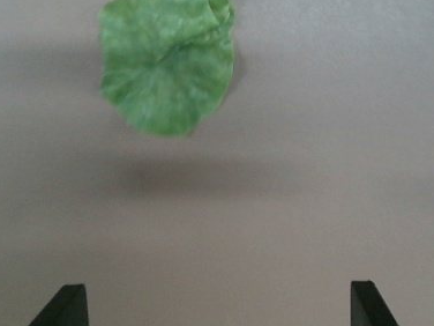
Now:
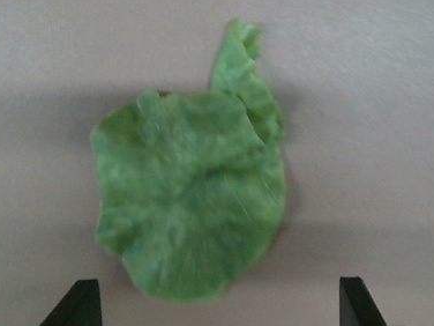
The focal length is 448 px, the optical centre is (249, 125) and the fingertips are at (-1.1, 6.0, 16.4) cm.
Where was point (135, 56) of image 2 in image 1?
out of view
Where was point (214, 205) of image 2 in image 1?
[184, 68]
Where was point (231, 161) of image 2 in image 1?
[197, 38]
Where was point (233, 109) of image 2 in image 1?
out of view
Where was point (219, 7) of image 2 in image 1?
out of view
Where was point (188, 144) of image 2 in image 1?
[167, 23]
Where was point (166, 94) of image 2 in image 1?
out of view
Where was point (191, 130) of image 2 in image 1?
[169, 13]
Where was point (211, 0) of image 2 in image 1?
out of view
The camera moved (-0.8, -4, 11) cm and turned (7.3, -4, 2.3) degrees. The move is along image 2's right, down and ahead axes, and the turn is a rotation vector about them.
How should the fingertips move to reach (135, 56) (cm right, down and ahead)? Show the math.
Match in image 1: out of view, so can't triangulate
Depth: about 23.7 cm
Right of the camera = (x - centre x) * depth / focal length = (135 - 249) * 23.7 / 448 = -6.0 cm
Down from the camera = (y - centre y) * depth / focal length = (56 - 125) * 23.7 / 448 = -3.7 cm
From the fingertips = (right, down, depth) - fingertips = (-6.0, -3.7, 23.7) - (-1.1, 6.0, 16.4) = (-4.9, -9.7, 7.3) cm
If I closed now, would that point be between the fingertips? no
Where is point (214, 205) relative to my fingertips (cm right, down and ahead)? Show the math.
Match in image 1: (184, 68)
Lens distortion: small
Corrected for the turn = (184, 68) rotated by (-7.3, 4, -2.3) degrees = (215, 128)
Shift in y = 128 - 205 = -77 px
Pixels from centre = 128 - 125 = 3 px
Depth = (focal length * move down - pixels from centre * move ahead) / shift = (448 * (-4) - 3 * 11) / (-77) = (-1792 - 33) / (-77) = -1825 / (-77) = 23.7 cm
Right of the camera = (x - centre x) * depth / focal length = (214 - 249) * 23.7 / 448 = -1.9 cm
Down from the camera = (y - centre y) * depth / focal length = (205 - 125) * 23.7 / 448 = 4.2 cm
From the fingertips = (right, down, depth) - fingertips = (-1.9, 4.2, 23.7) - (-1.1, 6.0, 16.4) = (-0.8, -1.8, 7.3) cm
If I closed now, would that point be between the fingertips? no
